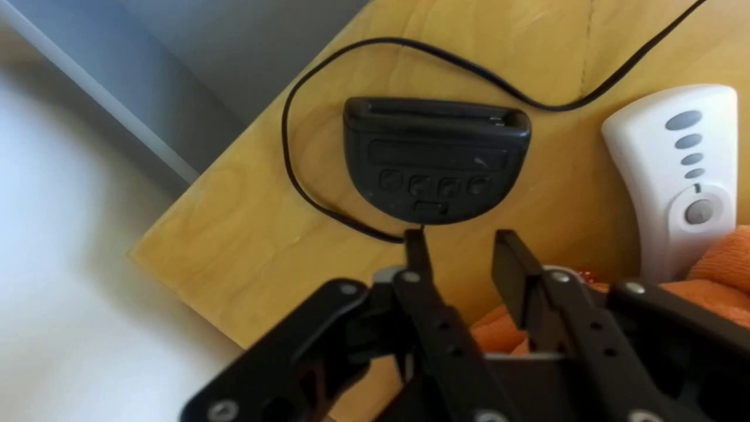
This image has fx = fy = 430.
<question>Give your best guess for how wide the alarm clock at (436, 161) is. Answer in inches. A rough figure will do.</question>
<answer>4 inches.</answer>
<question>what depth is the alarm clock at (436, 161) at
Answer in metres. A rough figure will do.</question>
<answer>0.22 metres.</answer>
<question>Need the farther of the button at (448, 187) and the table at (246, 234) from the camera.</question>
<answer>The table.</answer>
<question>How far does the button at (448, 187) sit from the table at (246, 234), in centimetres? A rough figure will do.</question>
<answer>14 centimetres.</answer>
